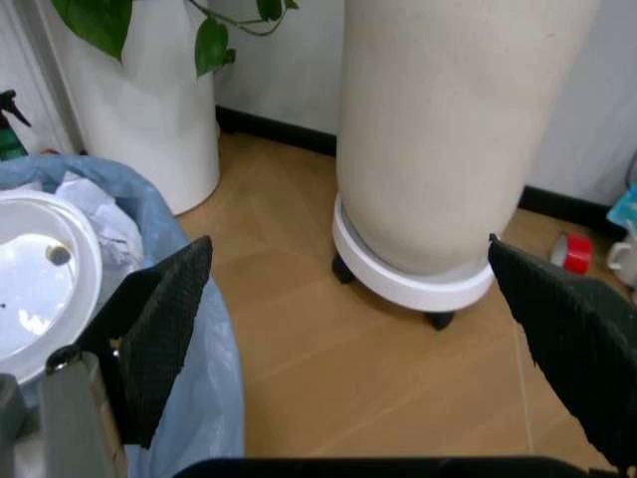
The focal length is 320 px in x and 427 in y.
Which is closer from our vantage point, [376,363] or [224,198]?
[376,363]

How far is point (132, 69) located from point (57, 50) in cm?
19.3

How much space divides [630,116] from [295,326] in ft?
3.141

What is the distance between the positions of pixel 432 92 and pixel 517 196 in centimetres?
23.6

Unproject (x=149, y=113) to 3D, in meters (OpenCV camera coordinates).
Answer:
(-0.384, -0.225, 0.736)

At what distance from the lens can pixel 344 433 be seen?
0.553m

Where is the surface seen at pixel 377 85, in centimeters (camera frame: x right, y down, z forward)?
(9.8, -18.9, 51.3)

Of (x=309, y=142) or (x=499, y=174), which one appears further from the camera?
(x=309, y=142)

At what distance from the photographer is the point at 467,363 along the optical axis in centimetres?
65.0

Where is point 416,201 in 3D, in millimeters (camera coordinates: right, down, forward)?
(170, -52, 545)

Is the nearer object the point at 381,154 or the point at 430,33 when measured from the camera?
the point at 430,33

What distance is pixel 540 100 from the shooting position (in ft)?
1.532

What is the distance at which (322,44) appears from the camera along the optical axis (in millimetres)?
1011

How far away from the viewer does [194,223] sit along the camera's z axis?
881 millimetres

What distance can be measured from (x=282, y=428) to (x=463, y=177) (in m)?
0.433

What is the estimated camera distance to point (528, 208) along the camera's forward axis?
0.999 m

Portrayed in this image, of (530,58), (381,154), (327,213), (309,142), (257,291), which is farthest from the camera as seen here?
(309,142)

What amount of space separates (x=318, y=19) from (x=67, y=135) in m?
0.810

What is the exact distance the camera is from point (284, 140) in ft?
3.896

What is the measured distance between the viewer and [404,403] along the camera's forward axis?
0.592 m

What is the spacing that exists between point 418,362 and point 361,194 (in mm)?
278

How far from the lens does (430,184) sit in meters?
0.523

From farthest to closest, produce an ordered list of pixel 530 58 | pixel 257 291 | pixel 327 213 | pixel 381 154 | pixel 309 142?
1. pixel 309 142
2. pixel 327 213
3. pixel 257 291
4. pixel 381 154
5. pixel 530 58
